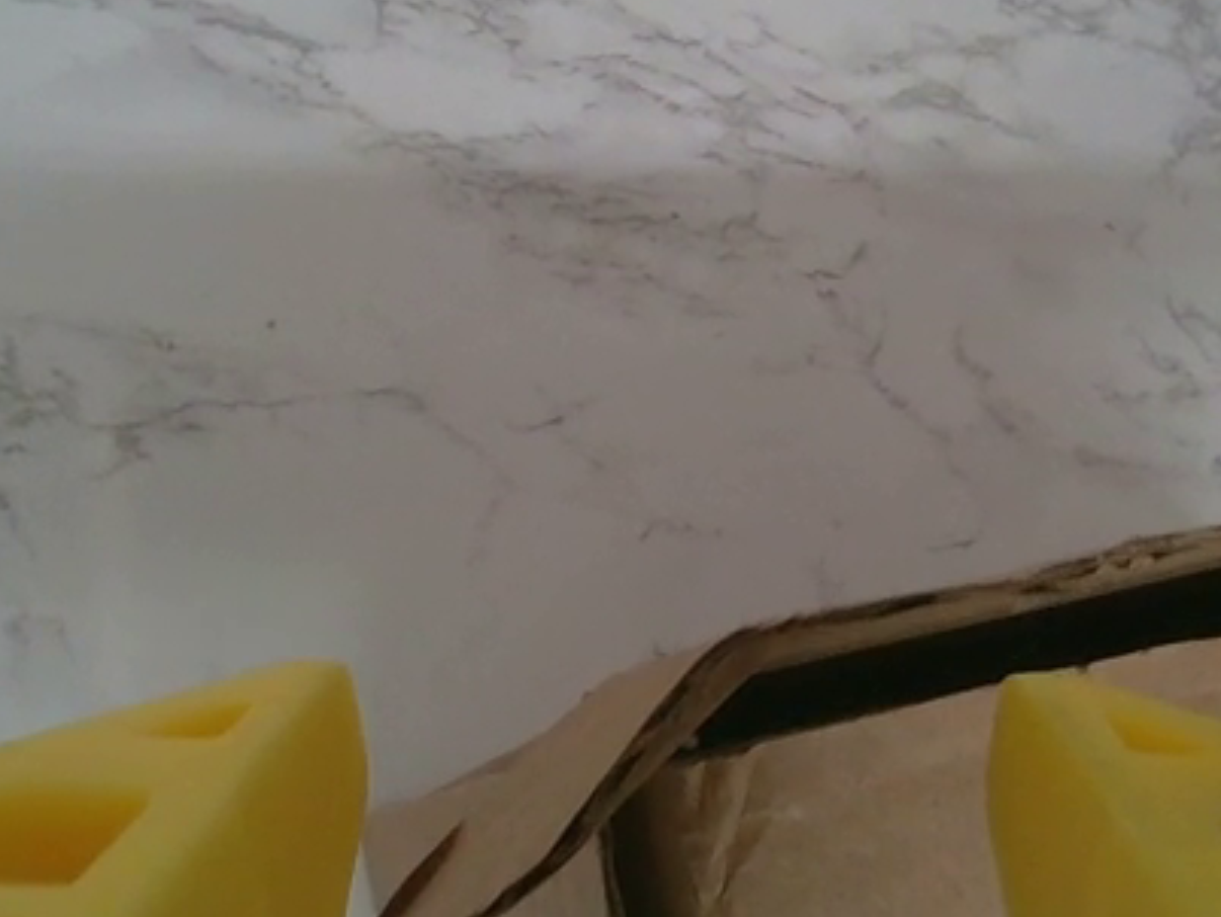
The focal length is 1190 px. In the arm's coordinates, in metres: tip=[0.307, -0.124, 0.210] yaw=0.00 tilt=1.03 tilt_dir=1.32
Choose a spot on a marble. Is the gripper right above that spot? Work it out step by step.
Marble: at (487, 168)
Going straight down, the gripper lands at: (338, 866)
Gap right in the picture ≈ 0.017 m
Gap up in the picture ≈ 0.189 m
Picture right, in the arm's axes = (cos(yaw), sin(yaw)) = (cos(0.00), sin(0.00)) = (1.000, 0.000)
Picture up, in the arm's axes = (-sin(yaw), cos(yaw)) = (0.000, 1.000)
Move = gap right × picture right + gap up × picture up = 0.017 × (1.000, 0.000) + 0.189 × (0.000, 1.000) = (0.017, 0.189) m
New position = tip + move = (0.307, -0.124) + (0.017, 0.189) = (0.324, 0.065) m
Length of the move = √(0.017² + 0.189²) = 0.190 m
Lined up (within 0.02 m)? 0.190 ≥ 0.02, so no
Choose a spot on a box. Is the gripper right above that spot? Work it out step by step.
Box: at (724, 882)
Going straight down, the gripper lands at: (338, 866)
Gap right in the picture ≈ 0.029 m
Gap up in the picture ≈ -0.008 m
Picture right, in the arm's axes = (cos(yaw), sin(yaw)) = (cos(0.00), sin(0.00)) = (1.000, 0.000)
Picture up, in the arm's axes = (-sin(yaw), cos(yaw)) = (0.000, 1.000)
Move = gap right × picture right + gap up × picture up = 0.029 × (1.000, 0.000) + (-0.008) × (0.000, 1.000) = (0.029, -0.008) m
New position = tip + move = (0.307, -0.124) + (0.029, -0.008) = (0.336, -0.132) m
Length of the move = √(0.029² + (-0.008)²) = 0.030 m
Lined up (within 0.02 m)? 0.030 ≥ 0.02, so no
